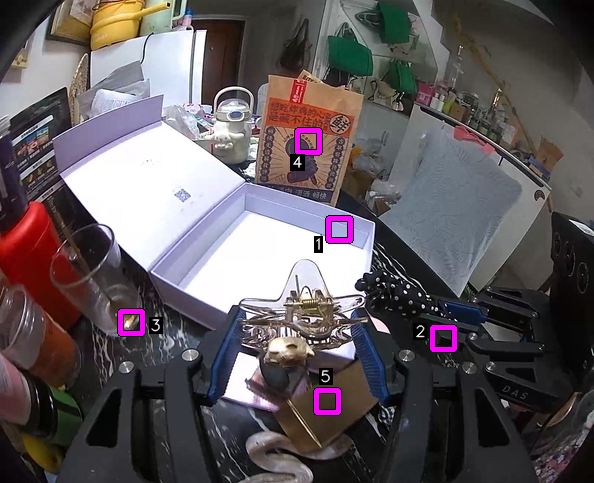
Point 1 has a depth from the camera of 35.9 cm.
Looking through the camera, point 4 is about 33.5 cm away.
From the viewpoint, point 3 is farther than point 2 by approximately 8.2 cm.
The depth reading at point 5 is 15.0 cm.
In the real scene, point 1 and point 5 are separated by 26.2 cm, point to point.
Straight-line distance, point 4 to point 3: 35.6 cm.
